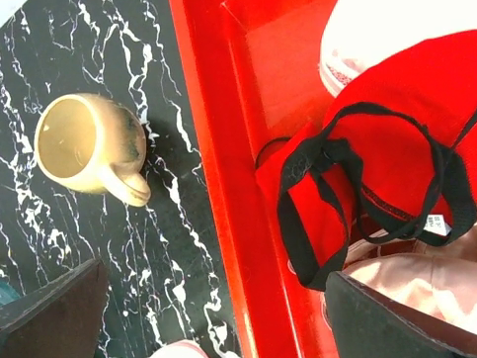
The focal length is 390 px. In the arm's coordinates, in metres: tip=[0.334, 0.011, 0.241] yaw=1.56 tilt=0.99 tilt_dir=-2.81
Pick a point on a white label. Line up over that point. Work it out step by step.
White label: at (436, 223)
Spot straight below the gripper: (308, 262)
Gap right in the picture ≈ 0.083 m
Gap up in the picture ≈ 0.026 m
Picture right, in the arm's axes = (cos(yaw), sin(yaw)) = (cos(1.56), sin(1.56)) = (0.011, 1.000)
Picture up, in the arm's axes = (-sin(yaw), cos(yaw)) = (-1.000, 0.011)
Move = gap right · picture right + gap up · picture up = 0.083 · (0.011, 1.000) + 0.026 · (-1.000, 0.011) = (-0.025, 0.083) m
Goal = tip + move = (0.334, 0.011) + (-0.025, 0.083) = (0.309, 0.094) m
Length of the move = √((-0.025)² + 0.083²) = 0.087 m
Lined up before the move (within 0.02 m)? 0.087 ≥ 0.02, so no
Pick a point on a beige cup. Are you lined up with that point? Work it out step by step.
Beige cup: at (73, 125)
Spot straight below the gripper: (308, 262)
Gap right in the picture ≈ -0.246 m
Gap up in the picture ≈ 0.140 m
Picture right, in the arm's axes = (cos(yaw), sin(yaw)) = (cos(1.56), sin(1.56)) = (0.011, 1.000)
Picture up, in the arm's axes = (-sin(yaw), cos(yaw)) = (-1.000, 0.011)
Move = gap right · picture right + gap up · picture up = -0.246 · (0.011, 1.000) + 0.140 · (-1.000, 0.011) = (-0.143, -0.244) m
Goal = tip + move = (0.334, 0.011) + (-0.143, -0.244) = (0.191, -0.233) m
Length of the move = √((-0.143)² + (-0.244)²) = 0.283 m
Lined up (within 0.02 m)? 0.283 ≥ 0.02, so no
